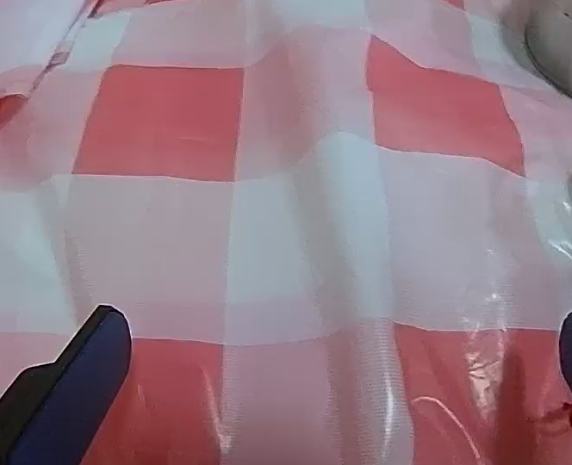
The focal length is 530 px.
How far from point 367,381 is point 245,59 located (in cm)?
13.1

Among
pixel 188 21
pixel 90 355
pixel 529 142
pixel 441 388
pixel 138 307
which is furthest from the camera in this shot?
pixel 188 21

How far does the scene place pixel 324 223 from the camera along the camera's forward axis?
0.519 feet

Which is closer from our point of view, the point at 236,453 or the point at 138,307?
the point at 236,453

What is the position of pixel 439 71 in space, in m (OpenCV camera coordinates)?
(0.059, -0.061, 0.191)

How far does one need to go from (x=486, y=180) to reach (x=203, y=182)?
3.60 inches

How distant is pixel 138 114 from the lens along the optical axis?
0.610 ft

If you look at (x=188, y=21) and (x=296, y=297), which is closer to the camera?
(x=296, y=297)

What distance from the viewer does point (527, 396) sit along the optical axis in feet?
0.420

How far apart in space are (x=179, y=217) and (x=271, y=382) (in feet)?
0.195

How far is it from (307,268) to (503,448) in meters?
0.074

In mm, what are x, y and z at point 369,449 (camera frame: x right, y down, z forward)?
(20, 55, 125)

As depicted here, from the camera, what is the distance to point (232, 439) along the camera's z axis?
0.436ft

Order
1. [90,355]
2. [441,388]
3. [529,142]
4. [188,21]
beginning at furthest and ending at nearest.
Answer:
[188,21]
[529,142]
[441,388]
[90,355]

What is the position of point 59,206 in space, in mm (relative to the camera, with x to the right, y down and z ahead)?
(-78, -7, 171)

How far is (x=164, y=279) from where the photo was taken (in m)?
0.156

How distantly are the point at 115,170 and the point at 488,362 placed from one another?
0.431ft

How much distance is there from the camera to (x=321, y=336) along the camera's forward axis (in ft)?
0.468

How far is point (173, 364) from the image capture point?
144 mm

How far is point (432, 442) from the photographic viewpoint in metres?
0.123

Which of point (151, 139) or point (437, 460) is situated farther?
point (151, 139)

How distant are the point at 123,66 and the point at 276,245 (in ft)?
0.340

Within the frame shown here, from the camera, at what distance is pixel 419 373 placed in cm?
13.2
